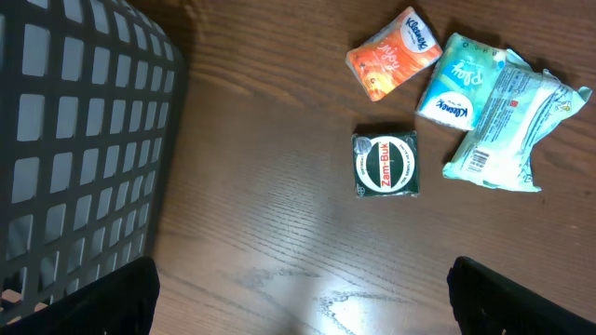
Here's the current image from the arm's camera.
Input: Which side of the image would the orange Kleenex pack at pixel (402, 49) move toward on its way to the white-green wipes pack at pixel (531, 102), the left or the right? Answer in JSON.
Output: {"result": "right"}
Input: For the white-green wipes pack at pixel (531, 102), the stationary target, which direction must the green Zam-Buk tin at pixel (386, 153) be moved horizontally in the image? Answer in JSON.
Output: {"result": "right"}
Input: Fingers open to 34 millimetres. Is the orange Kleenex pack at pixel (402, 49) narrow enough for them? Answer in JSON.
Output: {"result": false}
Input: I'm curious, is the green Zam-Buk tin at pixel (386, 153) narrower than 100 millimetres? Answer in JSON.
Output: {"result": true}
